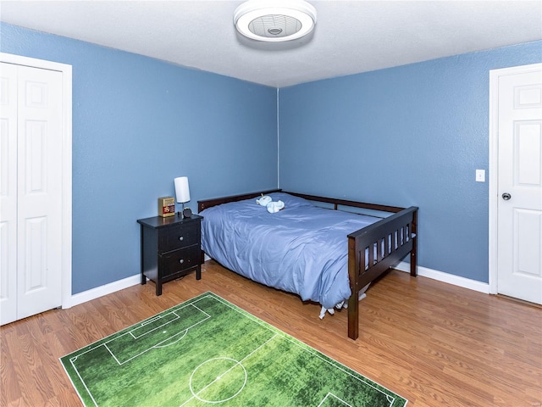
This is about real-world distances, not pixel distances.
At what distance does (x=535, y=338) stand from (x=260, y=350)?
6.51 feet

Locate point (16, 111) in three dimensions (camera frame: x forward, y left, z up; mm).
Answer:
(2326, 1934, 698)

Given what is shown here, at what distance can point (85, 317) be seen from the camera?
252 cm

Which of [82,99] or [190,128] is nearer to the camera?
[82,99]

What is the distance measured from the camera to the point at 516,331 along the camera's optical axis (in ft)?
7.55

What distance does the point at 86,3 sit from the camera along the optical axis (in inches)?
79.4

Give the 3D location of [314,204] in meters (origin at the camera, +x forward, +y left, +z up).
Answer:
(4.28, -0.61, -0.02)

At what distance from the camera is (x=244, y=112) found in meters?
4.12

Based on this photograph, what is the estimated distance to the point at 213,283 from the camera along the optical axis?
3.18 m

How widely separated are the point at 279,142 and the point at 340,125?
1.05 meters

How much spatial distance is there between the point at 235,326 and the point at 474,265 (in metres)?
2.41

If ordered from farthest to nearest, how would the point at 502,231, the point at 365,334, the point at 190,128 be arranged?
the point at 190,128 > the point at 502,231 > the point at 365,334

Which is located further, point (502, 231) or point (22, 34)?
point (502, 231)

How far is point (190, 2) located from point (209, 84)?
5.54 ft

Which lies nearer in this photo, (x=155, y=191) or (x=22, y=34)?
(x=22, y=34)

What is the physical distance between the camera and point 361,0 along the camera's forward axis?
1.94m

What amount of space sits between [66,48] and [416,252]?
384 cm

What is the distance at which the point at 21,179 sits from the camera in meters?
2.40

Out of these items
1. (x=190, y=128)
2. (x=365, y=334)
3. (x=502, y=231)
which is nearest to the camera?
(x=365, y=334)

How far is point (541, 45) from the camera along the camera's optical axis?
8.37 feet

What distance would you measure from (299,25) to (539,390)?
101 inches

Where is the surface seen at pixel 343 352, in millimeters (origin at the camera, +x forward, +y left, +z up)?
(2066, -489, -1004)

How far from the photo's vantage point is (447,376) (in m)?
1.84
